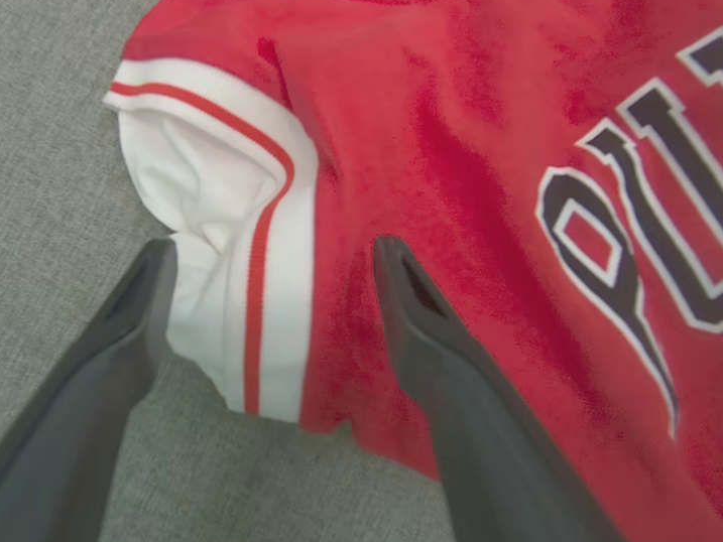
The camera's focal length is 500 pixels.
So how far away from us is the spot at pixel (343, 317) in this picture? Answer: 4.8 inches.
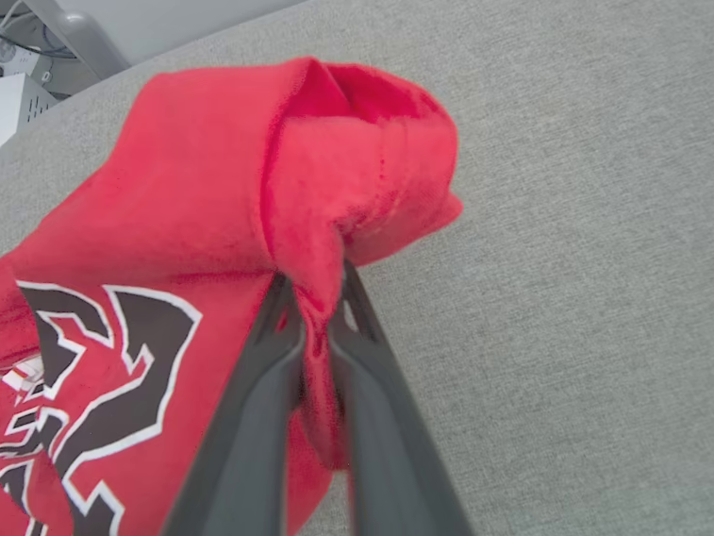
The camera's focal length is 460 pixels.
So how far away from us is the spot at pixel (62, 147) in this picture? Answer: 11.5 inches.
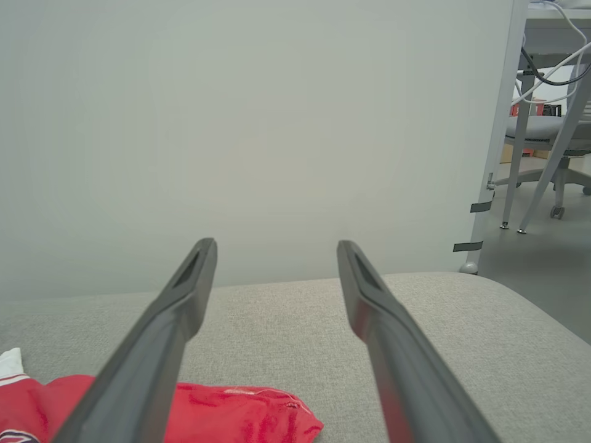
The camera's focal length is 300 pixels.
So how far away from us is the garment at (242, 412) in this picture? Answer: 9.0 inches.
